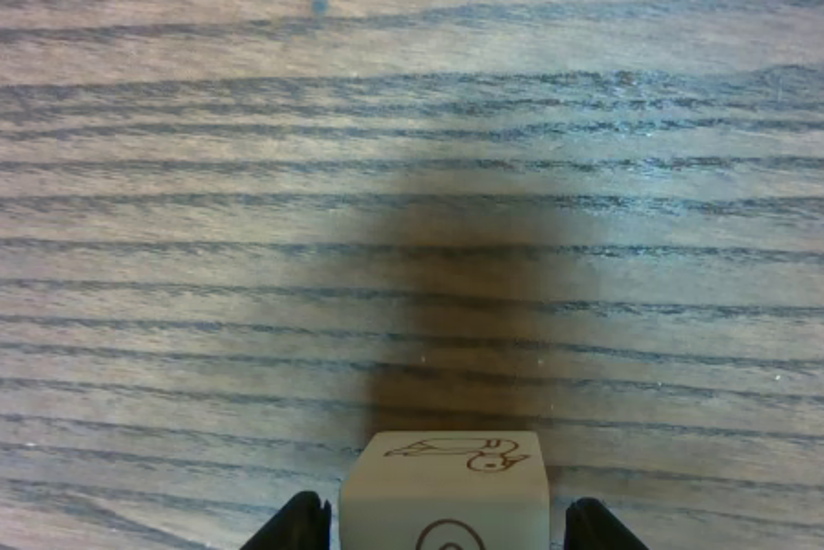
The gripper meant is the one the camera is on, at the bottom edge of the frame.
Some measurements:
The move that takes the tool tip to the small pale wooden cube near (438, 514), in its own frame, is 0.3 cm left, 1.3 cm up and 1.1 cm back.
